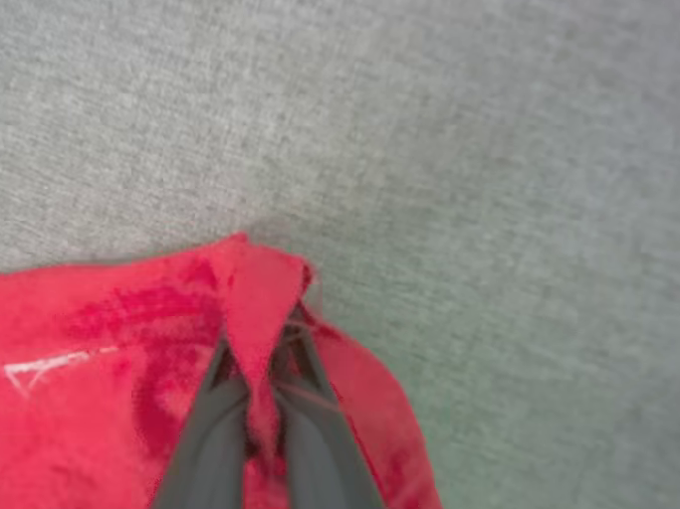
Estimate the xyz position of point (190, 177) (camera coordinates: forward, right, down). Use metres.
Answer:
(0.102, -0.032, -0.017)

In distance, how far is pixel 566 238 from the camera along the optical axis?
110 millimetres

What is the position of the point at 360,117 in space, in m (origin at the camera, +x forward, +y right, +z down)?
(0.105, 0.004, -0.028)

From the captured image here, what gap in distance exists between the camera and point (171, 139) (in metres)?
0.10

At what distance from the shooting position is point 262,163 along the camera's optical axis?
0.10 m

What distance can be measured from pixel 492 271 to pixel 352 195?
0.03m

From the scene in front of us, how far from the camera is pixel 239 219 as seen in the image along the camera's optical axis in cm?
10.4

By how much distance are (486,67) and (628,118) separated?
3.1cm

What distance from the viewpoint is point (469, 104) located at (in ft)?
0.35

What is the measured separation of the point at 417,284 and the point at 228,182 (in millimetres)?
46

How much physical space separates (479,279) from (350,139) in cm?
4.0

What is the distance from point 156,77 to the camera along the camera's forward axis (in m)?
0.10

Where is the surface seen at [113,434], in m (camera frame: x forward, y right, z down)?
(0.098, -0.050, 0.040)

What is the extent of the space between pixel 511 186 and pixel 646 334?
44 mm

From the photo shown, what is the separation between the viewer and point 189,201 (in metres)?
0.10

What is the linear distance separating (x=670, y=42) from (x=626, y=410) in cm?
7.7

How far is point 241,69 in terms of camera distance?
0.10 meters

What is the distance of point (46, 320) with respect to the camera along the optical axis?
0.319 ft
